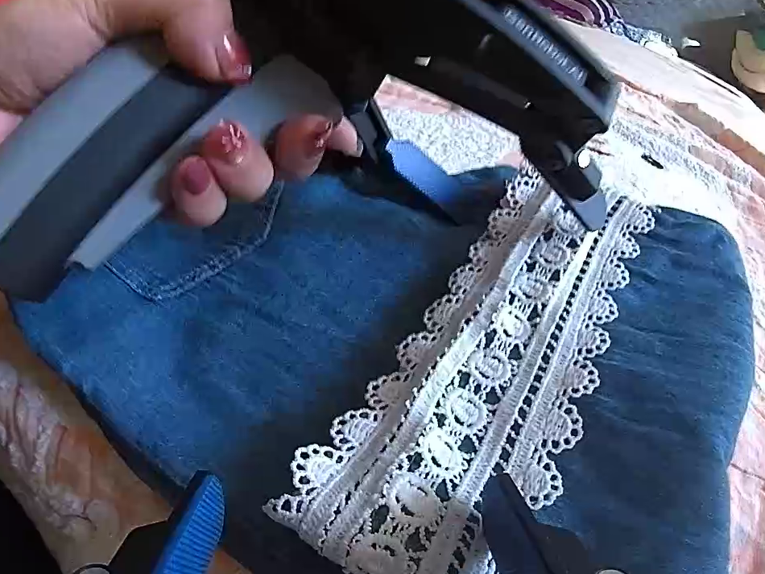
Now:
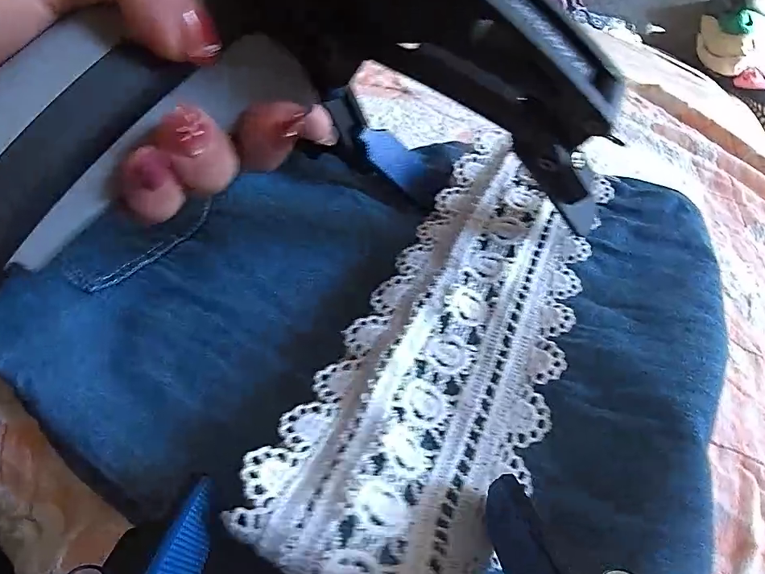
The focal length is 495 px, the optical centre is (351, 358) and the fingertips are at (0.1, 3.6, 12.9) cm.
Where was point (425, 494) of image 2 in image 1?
[459, 492]
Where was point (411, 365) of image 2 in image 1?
[454, 376]
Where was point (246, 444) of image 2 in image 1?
[297, 442]
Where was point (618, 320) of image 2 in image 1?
[651, 344]
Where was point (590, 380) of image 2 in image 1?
[622, 396]
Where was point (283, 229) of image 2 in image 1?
[344, 248]
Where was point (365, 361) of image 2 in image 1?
[413, 373]
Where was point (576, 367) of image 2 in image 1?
[609, 384]
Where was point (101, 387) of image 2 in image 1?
[168, 395]
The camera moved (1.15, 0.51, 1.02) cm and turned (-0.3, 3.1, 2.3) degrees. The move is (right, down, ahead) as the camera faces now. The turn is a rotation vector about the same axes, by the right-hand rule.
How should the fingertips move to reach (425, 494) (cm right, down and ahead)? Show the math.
Match in image 1: (459, 492)
Lens distortion: too large to triangulate
Estimated depth ≈ 12.2 cm
Right of the camera ≈ 1.9 cm
Down from the camera ≈ 3.5 cm
Offset = (right, down, depth) − fingertips = (1.9, 3.5, 12.2) − (0.1, 3.6, 12.9) = (1.8, -0.1, -0.7) cm
Is that point where the fingertips would close? yes
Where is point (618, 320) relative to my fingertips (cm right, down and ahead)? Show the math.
Match in image 1: (651, 344)
Lens distortion: too large to triangulate
Estimated depth ≈ 15.6 cm
Right of the camera ≈ 9.4 cm
Down from the camera ≈ -1.3 cm
Offset = (right, down, depth) − fingertips = (9.4, -1.3, 15.6) − (0.1, 3.6, 12.9) = (9.3, -4.9, 2.7) cm
Is that point where the fingertips would close? no
